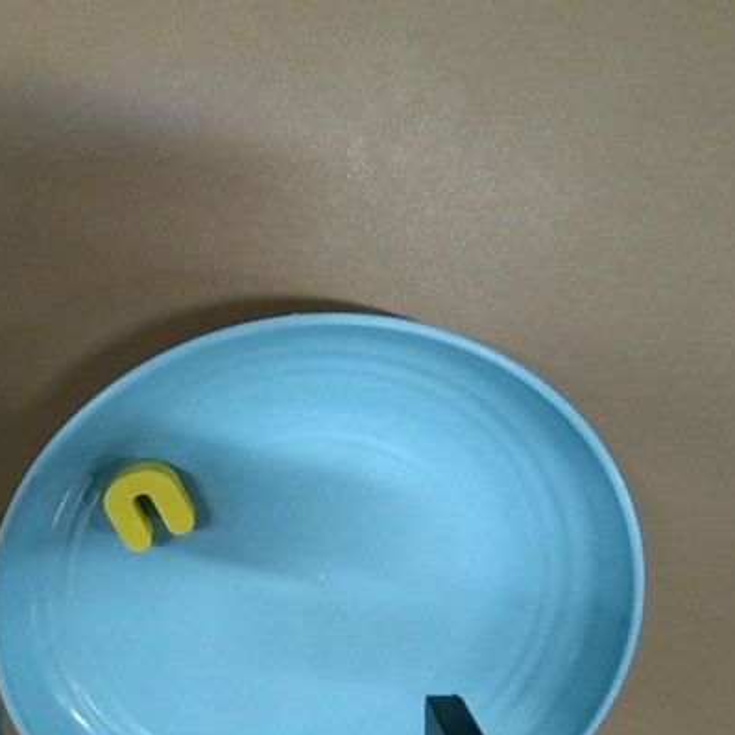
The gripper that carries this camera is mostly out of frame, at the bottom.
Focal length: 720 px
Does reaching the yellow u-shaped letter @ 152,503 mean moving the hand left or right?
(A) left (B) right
A

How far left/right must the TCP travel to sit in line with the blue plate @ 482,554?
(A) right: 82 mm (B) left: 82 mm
A

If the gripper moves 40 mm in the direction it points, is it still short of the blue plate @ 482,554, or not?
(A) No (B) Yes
B

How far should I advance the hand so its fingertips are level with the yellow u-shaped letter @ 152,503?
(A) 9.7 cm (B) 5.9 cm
B

